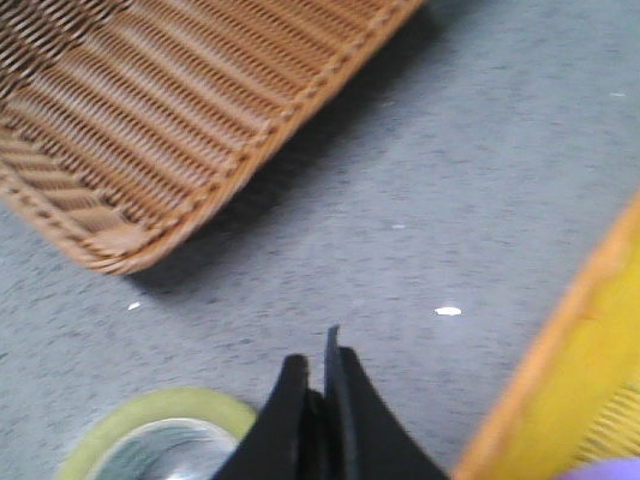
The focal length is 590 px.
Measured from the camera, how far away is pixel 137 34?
43.6 cm

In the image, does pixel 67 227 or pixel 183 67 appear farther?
pixel 183 67

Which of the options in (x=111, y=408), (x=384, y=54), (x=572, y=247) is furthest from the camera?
(x=384, y=54)

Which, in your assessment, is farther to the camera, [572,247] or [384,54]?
[384,54]

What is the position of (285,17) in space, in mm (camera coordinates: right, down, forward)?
(-25, -163, 433)

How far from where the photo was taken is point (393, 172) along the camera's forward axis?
1.247 feet

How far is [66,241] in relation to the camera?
0.299 m

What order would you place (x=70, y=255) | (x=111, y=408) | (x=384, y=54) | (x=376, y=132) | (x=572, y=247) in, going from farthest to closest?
(x=384, y=54), (x=376, y=132), (x=572, y=247), (x=111, y=408), (x=70, y=255)

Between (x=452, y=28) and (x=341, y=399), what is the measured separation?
395 mm

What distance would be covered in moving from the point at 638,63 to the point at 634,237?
18.9 cm

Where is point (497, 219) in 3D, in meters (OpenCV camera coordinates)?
(0.108, -0.013, 0.363)

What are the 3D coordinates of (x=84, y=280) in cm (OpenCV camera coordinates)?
(-14.3, 2.4, 35.8)

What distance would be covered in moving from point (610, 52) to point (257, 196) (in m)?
0.265

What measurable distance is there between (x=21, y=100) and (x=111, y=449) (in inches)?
10.13

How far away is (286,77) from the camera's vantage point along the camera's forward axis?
1.336ft

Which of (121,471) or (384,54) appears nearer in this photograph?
(121,471)

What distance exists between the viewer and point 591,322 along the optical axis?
0.269 metres

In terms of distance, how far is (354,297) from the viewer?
0.344m

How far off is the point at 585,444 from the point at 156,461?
0.215 meters

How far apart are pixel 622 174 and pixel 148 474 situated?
327 millimetres

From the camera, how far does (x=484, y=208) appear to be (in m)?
0.366

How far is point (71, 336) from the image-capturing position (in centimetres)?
34.3

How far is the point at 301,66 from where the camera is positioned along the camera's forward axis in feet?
1.347
